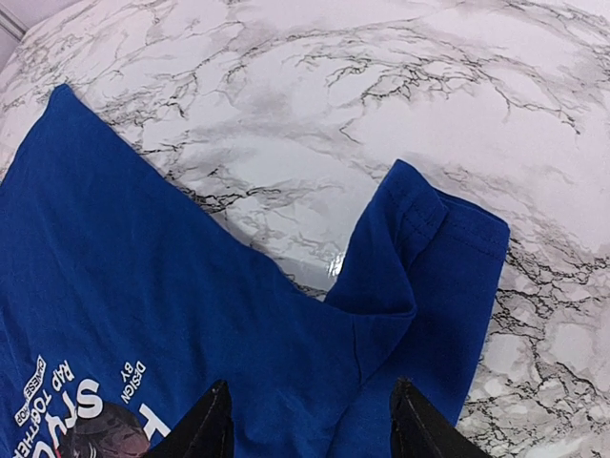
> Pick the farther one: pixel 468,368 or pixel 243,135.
Pixel 243,135.
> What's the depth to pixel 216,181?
0.196 m.
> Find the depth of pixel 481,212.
0.148 m.
